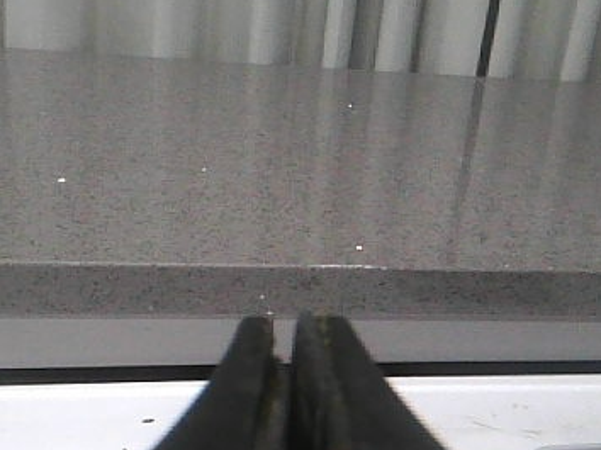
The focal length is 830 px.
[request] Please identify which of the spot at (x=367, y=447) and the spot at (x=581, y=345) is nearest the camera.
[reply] spot at (x=367, y=447)
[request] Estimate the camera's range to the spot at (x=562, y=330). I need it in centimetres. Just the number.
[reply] 65.9
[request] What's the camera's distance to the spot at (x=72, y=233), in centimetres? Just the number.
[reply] 61.2
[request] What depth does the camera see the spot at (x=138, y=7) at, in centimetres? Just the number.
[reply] 114.7
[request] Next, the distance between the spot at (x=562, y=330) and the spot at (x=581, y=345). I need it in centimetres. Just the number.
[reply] 2.4
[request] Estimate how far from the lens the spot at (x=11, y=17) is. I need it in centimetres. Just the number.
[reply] 112.6
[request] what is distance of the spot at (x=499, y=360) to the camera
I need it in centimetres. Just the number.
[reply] 66.5
